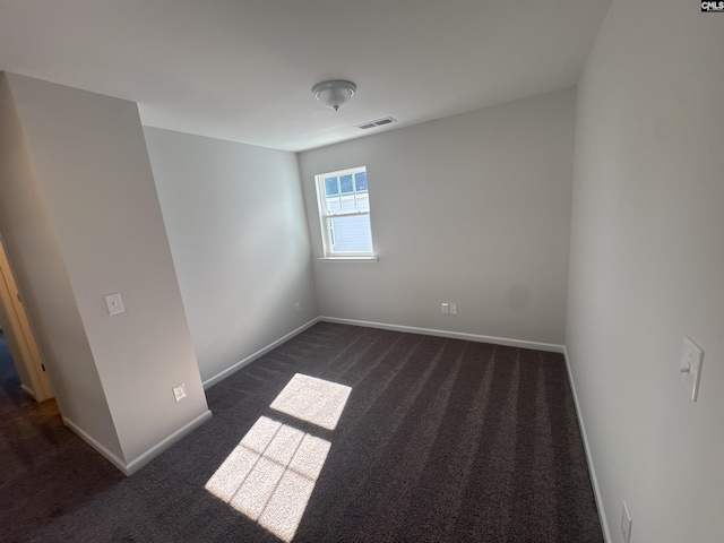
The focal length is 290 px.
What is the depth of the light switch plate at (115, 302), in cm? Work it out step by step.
Opposite edges: (111, 293), (117, 314)
True span ≈ 13.6 cm
Apparent span = √((117 − 111)² + (314 − 293)²) = 22 px
Distance = focal length × true span ÷ apparent span = 290 × 13.6 ÷ 22 = 179.3 cm
